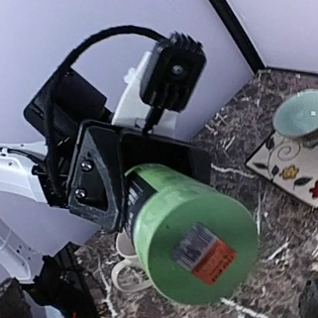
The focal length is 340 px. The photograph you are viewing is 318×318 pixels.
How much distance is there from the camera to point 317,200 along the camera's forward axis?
19.44 inches

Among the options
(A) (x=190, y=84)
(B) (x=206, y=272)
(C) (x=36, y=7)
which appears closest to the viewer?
(B) (x=206, y=272)

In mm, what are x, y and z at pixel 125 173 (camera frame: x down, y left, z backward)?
(10, 22, -222)

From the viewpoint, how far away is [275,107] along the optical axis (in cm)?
74.7

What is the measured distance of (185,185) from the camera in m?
0.15

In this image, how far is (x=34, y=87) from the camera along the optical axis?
71.6cm

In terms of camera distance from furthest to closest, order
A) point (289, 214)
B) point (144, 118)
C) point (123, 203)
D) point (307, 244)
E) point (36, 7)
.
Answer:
point (36, 7), point (289, 214), point (307, 244), point (144, 118), point (123, 203)

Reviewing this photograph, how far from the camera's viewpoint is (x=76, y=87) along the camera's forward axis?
1.000 ft

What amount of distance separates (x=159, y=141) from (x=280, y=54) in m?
0.71

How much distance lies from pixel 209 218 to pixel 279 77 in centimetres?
76.9

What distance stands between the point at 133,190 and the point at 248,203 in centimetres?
46.4

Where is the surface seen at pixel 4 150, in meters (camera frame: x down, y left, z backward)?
(-0.008, 0.193, -0.395)

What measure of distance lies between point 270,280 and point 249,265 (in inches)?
14.97

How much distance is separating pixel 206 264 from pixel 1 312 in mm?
80

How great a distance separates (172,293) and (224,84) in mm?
844

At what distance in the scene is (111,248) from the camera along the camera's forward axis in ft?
2.46

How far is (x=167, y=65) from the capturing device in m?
0.22

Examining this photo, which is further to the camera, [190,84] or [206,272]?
[190,84]

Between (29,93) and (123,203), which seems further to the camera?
(29,93)

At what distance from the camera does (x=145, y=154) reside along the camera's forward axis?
0.25m

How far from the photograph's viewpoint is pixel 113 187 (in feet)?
0.63

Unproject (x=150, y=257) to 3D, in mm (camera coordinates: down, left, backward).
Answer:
(38, 3, -127)

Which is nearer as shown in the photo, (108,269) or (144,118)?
(144,118)
